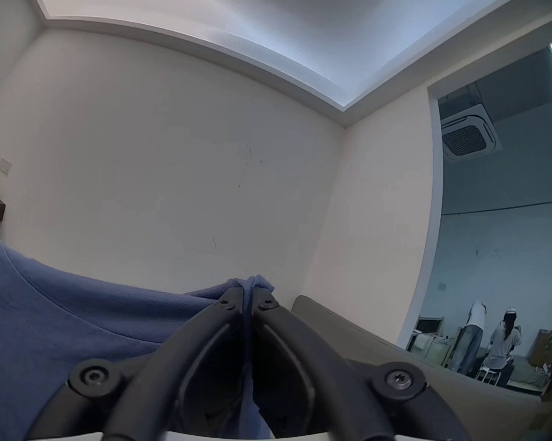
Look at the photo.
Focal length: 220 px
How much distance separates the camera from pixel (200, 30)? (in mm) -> Close to 1132 mm.
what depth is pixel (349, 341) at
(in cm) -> Roughly 86.6 cm.
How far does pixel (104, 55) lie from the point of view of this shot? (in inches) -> That's 37.3 in.
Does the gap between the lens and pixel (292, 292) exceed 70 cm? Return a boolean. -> True
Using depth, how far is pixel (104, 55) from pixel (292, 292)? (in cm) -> About 232.8 cm, straight-line.
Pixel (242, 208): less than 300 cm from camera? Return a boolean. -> True
